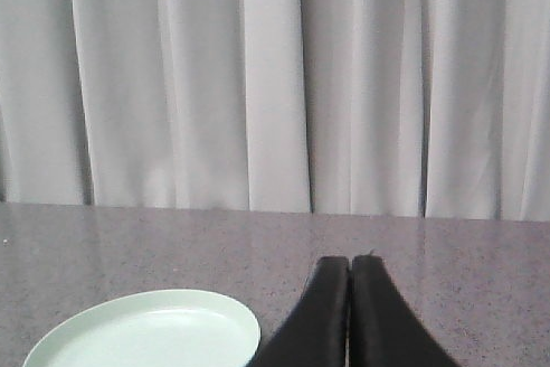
Input: tcp to the plate along the approach axis, how far
Output: approximately 11.0 inches
Input: How far across, left or right, is the plate from the jaws?
Output: 7.2 inches to the left
